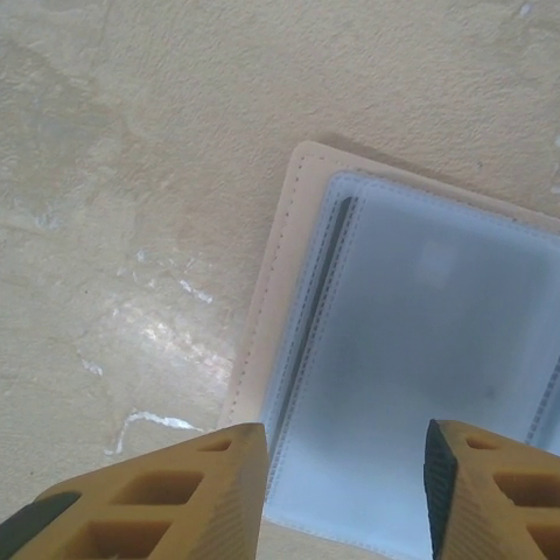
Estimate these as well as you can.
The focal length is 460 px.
How far ahead, along the approach direction, is the card holder located at 442,315 from the gripper fingers?
3.4 cm.

I'm trying to aim at the card holder located at 442,315 — tell me the sideways and up/down shift.
Right by 2.4 cm and up by 1.0 cm.

